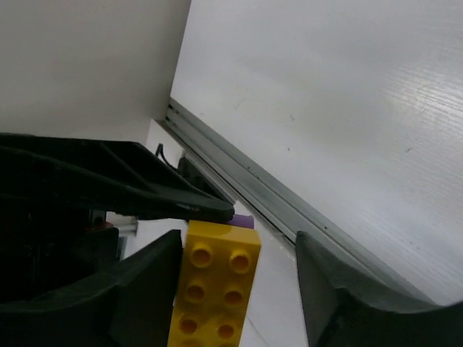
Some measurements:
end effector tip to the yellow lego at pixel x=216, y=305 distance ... 0.031 m
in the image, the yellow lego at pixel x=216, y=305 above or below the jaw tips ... below
